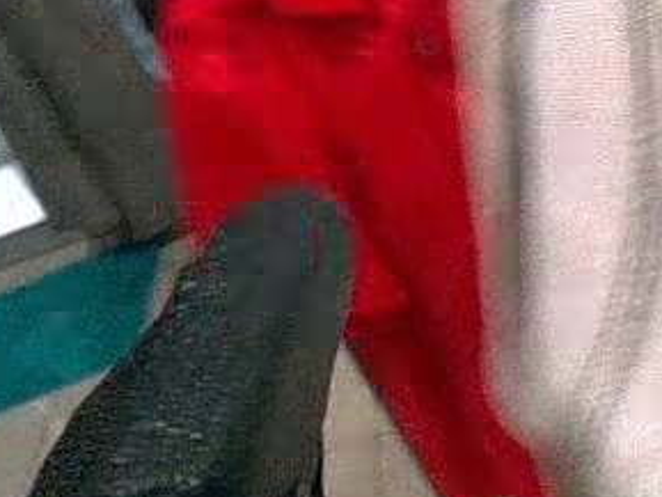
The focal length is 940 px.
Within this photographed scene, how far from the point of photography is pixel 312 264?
8.6 centimetres

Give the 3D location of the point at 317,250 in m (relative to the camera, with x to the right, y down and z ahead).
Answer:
(-0.001, 0.000, 0.089)

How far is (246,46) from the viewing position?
21.53 inches

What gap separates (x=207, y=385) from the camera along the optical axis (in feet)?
0.229

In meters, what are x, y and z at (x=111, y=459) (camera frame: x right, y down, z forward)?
(-0.014, 0.014, 0.065)

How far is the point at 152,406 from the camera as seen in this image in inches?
2.70

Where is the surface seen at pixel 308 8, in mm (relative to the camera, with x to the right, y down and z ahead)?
(-13, -134, 518)

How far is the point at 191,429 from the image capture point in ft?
0.217

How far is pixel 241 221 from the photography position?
0.094 m

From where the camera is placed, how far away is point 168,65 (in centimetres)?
55.7

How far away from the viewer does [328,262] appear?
9.2 cm

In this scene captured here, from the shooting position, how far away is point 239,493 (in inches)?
2.58
